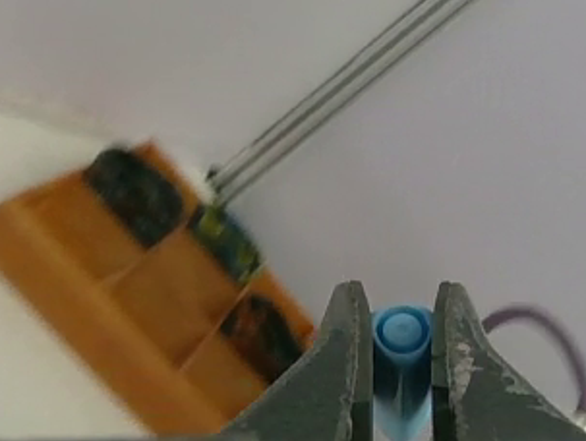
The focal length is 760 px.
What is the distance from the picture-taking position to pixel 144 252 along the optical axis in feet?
2.106

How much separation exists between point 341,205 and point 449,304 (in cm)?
81.9

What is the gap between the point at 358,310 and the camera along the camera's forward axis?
0.126 meters

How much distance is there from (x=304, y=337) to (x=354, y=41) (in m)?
0.364

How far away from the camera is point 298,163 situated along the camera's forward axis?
978 mm

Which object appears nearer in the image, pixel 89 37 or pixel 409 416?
pixel 409 416

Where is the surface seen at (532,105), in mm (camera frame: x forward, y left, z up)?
(845, -278, 134)

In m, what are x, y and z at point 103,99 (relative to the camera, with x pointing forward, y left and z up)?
(0.779, 0.183, 0.120)

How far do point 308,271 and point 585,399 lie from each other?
36.5 cm

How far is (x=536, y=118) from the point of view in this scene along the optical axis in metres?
0.841

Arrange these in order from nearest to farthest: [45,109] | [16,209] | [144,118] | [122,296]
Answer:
1. [16,209]
2. [122,296]
3. [45,109]
4. [144,118]

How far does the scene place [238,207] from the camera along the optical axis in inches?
39.84

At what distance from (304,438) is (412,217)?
2.737ft

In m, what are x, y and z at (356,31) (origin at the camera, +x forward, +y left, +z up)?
(0.897, -0.077, 0.225)

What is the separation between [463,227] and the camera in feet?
2.853

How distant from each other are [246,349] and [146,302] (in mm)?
90

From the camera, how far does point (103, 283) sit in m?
0.575

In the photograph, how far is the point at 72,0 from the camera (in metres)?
0.650

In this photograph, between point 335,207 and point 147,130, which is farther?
point 335,207

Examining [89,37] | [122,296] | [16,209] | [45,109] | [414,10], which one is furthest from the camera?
[414,10]

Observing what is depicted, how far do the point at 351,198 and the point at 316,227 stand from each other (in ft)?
0.191

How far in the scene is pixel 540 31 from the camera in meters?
0.849

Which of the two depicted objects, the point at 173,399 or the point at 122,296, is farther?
the point at 122,296
